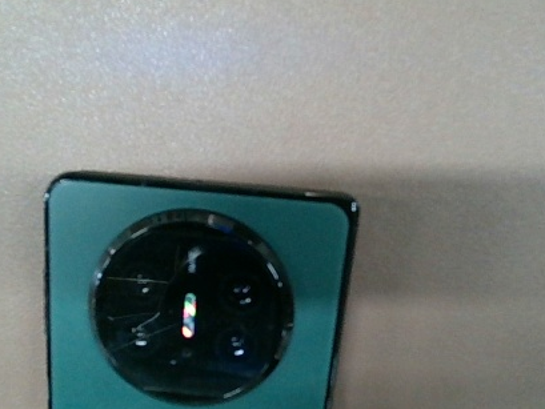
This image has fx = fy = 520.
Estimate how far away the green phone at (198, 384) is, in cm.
12.7
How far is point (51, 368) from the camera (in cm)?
12.6
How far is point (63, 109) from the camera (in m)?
0.123
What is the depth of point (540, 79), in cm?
11.7
